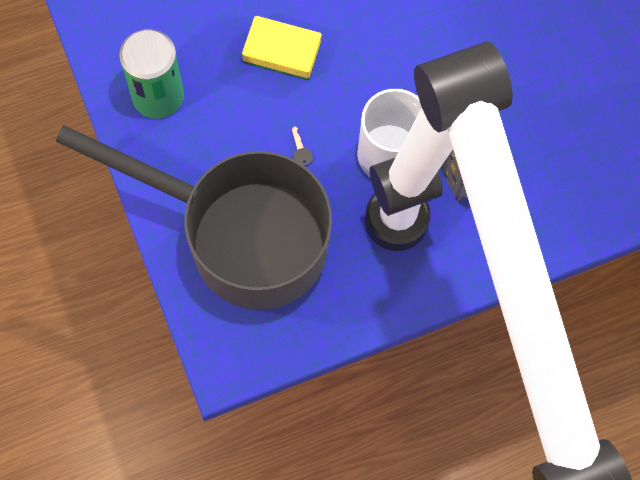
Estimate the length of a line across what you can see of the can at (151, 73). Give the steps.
Real size ≈ 6.4 cm
Edges: (126, 80), (178, 67)
Apparent size = √((178 - 126)² + (80 - 67)²) = 54 px
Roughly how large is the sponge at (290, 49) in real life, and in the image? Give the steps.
Real size ≈ 9.2 cm
Edges: (247, 38), (316, 57)
Apparent size = √((316 - 247)² + (57 - 38)²) = 72 px
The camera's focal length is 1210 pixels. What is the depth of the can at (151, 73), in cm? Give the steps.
Depth = focal length × real size / apparent size = 1210 × 6.4 / 54 = 143.4 cm
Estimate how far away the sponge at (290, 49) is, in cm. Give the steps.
Depth = focal length × real size / apparent size = 1210 × 9.2 / 72 = 154.6 cm
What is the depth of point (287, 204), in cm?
149.6
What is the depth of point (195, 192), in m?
1.403
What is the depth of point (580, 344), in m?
2.132
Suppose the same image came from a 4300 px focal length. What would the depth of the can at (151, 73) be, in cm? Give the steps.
Depth = focal length × real size / apparent size = 4300 × 6.4 / 54 = 509.6 cm
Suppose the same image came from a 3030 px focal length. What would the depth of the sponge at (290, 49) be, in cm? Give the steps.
Depth = focal length × real size / apparent size = 3030 × 9.2 / 72 = 387.2 cm
